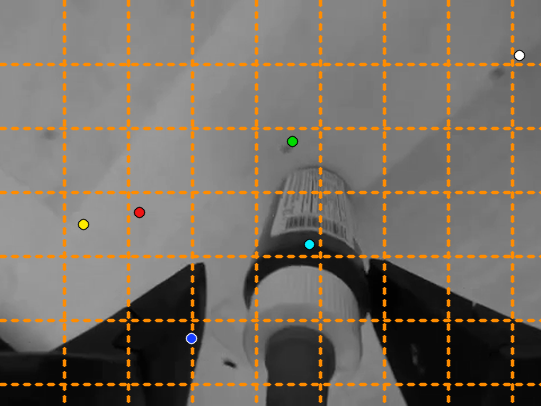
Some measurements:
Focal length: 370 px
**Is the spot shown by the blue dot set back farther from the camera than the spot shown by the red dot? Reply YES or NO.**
NO

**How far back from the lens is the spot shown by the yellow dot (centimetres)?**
20.0 centimetres

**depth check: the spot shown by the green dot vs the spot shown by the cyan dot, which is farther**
The spot shown by the green dot

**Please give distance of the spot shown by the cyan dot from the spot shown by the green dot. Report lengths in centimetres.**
8.9 centimetres

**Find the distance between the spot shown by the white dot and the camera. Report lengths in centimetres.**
14.2 centimetres

